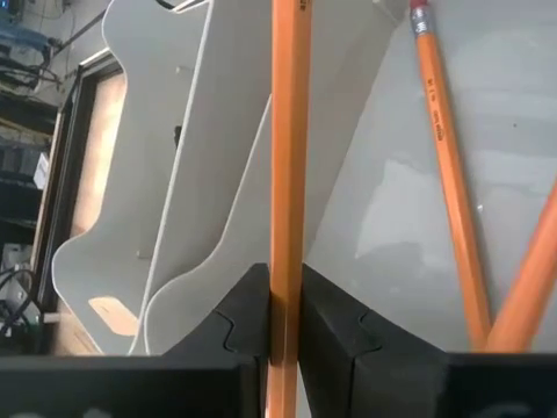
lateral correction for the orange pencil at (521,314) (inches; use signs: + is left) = -2.6
